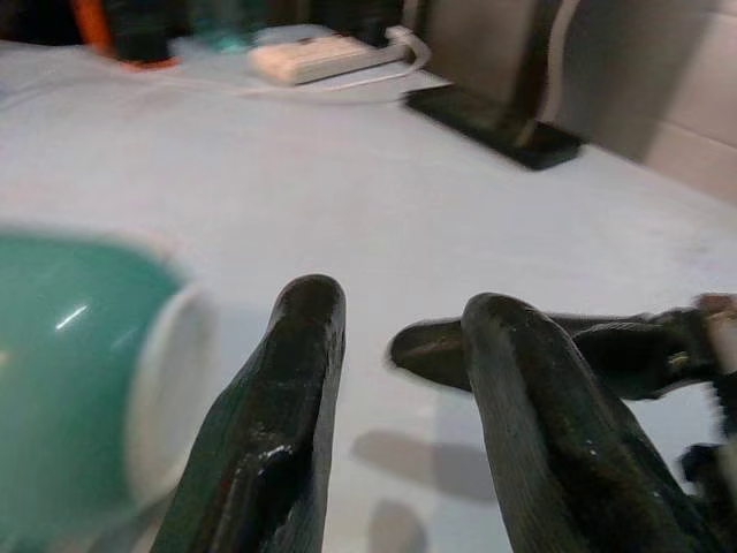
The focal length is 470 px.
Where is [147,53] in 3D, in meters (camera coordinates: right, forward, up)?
(-0.215, 0.438, 0.216)

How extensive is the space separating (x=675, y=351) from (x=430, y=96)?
37.5cm

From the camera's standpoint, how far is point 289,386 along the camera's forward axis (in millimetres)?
63

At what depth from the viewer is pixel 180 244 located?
25.0cm

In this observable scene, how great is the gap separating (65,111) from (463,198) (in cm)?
33.1

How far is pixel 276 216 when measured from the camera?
280 millimetres

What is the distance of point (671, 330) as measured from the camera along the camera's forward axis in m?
0.126

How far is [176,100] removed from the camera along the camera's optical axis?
15.92 inches

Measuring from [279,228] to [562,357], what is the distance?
221 mm

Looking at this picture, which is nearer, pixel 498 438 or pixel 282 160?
pixel 498 438

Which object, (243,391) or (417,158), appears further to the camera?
(417,158)

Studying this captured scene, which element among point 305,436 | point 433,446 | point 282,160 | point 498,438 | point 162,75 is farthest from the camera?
point 162,75

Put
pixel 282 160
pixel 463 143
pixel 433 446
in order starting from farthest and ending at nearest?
pixel 463 143, pixel 282 160, pixel 433 446

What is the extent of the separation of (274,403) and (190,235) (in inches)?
8.64

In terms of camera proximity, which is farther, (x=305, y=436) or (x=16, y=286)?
(x=16, y=286)

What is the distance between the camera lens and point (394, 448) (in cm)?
17.0

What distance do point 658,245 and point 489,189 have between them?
0.378ft

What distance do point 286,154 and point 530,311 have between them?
0.292 m

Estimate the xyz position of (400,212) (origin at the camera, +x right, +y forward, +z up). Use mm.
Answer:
(19, 295, 41)

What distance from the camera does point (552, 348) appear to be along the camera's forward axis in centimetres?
7.1

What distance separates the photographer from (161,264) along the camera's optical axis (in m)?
0.129

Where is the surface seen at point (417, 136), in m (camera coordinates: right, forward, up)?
(0.040, 0.390, 0.120)

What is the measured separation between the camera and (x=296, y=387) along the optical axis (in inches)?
2.48
